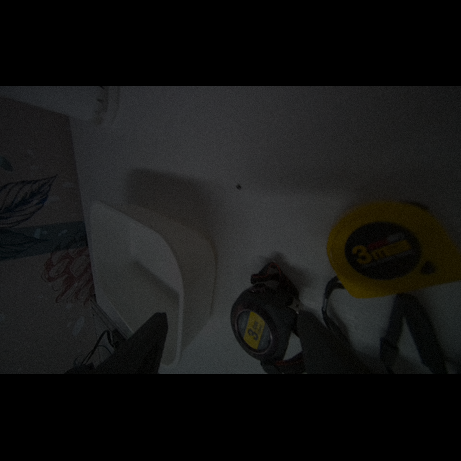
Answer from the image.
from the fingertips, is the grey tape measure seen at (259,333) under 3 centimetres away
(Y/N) N.
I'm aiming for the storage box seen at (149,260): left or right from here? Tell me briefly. Left, no doubt.
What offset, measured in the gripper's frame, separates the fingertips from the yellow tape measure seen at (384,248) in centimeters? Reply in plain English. To get to the yellow tape measure seen at (384,248): 9.2 centimetres right, 3.4 centimetres up and 2.0 centimetres forward.
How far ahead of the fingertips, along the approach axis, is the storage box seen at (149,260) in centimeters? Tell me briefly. Roughly 17.9 centimetres.
